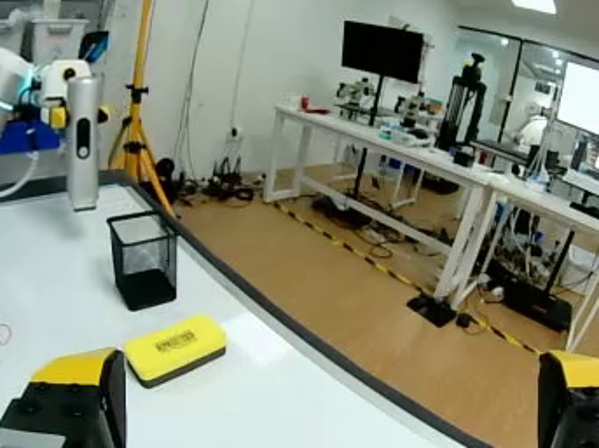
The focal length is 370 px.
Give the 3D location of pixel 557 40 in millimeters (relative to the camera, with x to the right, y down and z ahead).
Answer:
(3776, -2670, 3937)

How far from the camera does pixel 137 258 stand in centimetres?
40.3

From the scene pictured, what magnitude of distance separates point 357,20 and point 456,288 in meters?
2.98

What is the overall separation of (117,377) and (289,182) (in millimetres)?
3175

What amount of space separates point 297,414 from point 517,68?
5816mm

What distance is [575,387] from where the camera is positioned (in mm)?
61

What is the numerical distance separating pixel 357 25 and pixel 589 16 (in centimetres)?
333.4

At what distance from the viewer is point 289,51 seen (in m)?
3.05

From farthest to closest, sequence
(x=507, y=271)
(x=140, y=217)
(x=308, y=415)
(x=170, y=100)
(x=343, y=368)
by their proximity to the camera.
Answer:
1. (x=170, y=100)
2. (x=507, y=271)
3. (x=140, y=217)
4. (x=343, y=368)
5. (x=308, y=415)

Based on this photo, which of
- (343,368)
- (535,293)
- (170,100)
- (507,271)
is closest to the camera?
(343,368)

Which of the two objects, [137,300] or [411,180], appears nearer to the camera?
[137,300]

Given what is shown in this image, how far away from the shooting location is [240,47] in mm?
2712

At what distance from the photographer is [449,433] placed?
320mm

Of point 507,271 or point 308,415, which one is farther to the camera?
point 507,271

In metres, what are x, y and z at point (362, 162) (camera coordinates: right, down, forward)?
(0.490, -0.478, 2.828)

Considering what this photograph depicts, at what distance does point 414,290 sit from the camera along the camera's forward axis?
2009mm

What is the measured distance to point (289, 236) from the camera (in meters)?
2.40

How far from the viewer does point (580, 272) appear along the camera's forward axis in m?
2.11

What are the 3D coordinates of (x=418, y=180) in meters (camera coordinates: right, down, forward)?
(1.182, -0.430, 3.524)

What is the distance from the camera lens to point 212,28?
2.47 m

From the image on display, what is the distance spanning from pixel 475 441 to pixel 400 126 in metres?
2.15

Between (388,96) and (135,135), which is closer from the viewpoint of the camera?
(135,135)

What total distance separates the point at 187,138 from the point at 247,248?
1134mm
